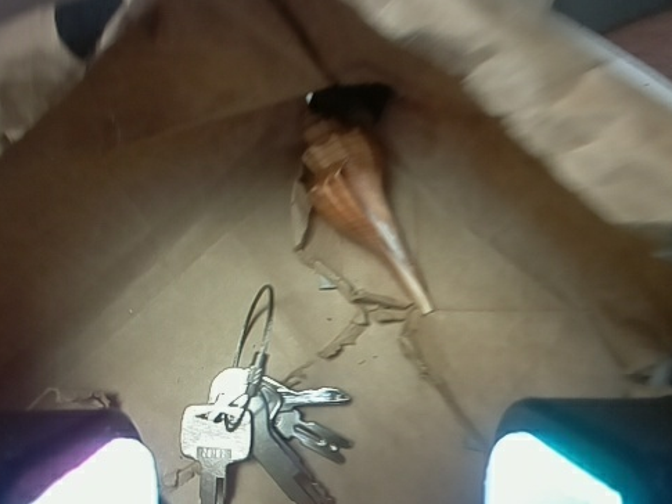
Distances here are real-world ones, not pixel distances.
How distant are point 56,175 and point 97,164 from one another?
0.01m

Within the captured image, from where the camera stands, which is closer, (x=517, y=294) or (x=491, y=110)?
(x=491, y=110)

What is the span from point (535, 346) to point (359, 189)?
8.6 cm

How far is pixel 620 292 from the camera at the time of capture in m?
0.15

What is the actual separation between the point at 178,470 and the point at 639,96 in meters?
0.17

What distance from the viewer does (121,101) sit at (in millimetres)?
137

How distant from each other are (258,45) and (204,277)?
9.8 cm

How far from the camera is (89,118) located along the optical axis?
142 mm

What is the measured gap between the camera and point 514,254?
17.7 centimetres

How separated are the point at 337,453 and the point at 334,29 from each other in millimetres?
134

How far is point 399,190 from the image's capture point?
18.9 centimetres

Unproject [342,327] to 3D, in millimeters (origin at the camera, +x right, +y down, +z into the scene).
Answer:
(3, 29, 175)

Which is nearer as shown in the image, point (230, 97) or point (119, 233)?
point (230, 97)

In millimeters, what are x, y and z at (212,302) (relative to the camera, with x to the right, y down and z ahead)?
(-49, 20, 180)

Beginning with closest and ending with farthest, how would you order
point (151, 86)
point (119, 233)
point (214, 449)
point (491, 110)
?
point (491, 110) < point (151, 86) < point (214, 449) < point (119, 233)

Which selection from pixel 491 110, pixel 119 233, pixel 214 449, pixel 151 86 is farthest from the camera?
pixel 119 233

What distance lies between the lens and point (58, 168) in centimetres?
15.2

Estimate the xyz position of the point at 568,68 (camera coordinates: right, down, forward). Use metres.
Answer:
(0.040, -0.032, 0.080)

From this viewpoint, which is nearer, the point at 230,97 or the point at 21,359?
the point at 230,97

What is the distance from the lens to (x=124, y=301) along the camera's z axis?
178 mm

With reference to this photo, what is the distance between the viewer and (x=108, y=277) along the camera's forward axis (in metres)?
0.18

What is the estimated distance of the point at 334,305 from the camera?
7.02 inches

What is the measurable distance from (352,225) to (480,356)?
6.7 centimetres
